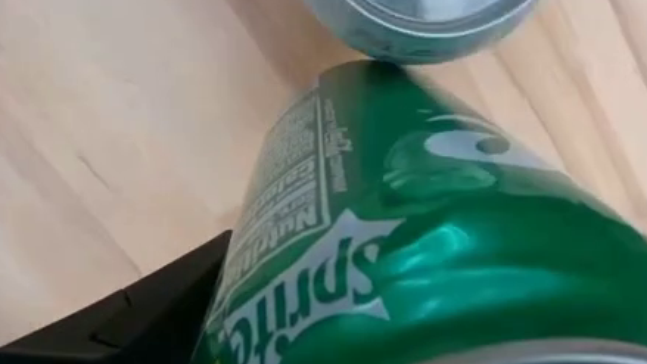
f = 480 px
1. from the fingertips, is the green Sprite can at (448,264) under 42mm away
No
